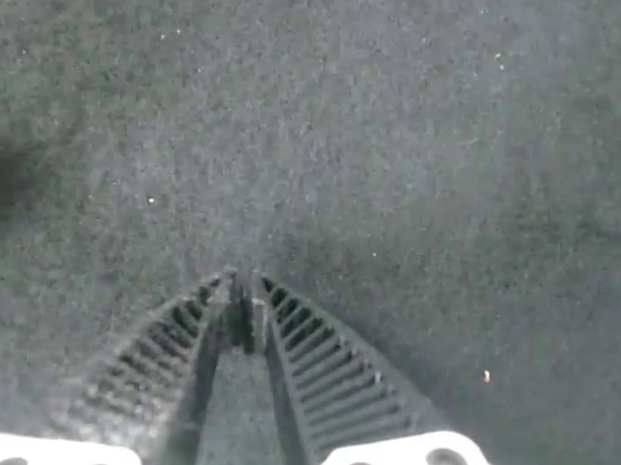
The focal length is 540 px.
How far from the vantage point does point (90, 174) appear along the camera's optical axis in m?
0.144

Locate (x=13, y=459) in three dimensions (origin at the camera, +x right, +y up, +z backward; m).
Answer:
(-0.040, -0.031, -0.072)

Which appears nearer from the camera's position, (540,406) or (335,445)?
(335,445)

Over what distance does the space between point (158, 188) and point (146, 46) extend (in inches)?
1.57

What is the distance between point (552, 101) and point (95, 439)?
0.125 m

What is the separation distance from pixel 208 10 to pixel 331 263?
77 mm

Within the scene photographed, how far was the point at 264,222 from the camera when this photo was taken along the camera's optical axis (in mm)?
140

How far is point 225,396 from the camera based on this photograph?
13.4 centimetres

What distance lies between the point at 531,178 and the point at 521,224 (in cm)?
1.2

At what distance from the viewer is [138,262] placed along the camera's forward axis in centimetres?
14.1

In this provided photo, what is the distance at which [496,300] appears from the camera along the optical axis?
0.135 metres

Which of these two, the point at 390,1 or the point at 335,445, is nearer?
the point at 335,445

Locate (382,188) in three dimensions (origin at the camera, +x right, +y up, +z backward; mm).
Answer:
(18, 11, -138)

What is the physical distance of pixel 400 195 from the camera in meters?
0.138

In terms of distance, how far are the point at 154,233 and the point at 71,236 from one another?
0.023m

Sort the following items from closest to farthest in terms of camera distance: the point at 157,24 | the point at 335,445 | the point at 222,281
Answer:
the point at 335,445 → the point at 222,281 → the point at 157,24

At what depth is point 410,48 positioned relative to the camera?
0.140 metres

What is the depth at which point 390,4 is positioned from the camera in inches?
5.56

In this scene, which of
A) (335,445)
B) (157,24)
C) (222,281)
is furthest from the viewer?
(157,24)

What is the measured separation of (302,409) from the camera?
0.287 ft

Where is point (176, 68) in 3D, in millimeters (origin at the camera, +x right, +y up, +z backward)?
(-37, 45, -144)

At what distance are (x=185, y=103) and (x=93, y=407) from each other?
0.284ft

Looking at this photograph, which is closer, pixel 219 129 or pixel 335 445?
pixel 335 445
